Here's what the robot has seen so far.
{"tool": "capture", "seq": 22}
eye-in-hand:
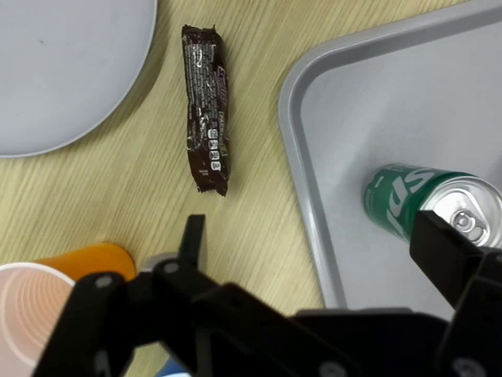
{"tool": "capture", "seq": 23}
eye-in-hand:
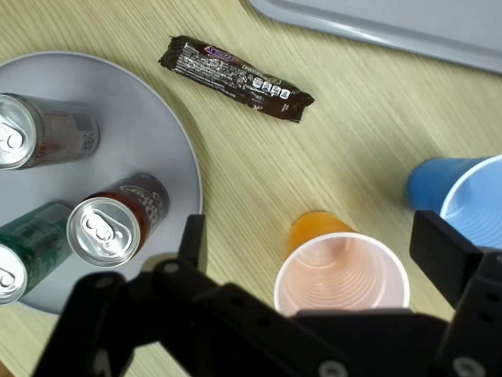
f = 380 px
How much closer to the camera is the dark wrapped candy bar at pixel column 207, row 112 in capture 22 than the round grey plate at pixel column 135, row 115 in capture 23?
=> 62 mm.
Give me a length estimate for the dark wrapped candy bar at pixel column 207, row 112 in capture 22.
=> 128 mm.
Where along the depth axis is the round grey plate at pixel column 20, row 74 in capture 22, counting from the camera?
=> 333 mm.
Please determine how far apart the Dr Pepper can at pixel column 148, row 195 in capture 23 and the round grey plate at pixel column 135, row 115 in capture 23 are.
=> 90 mm.
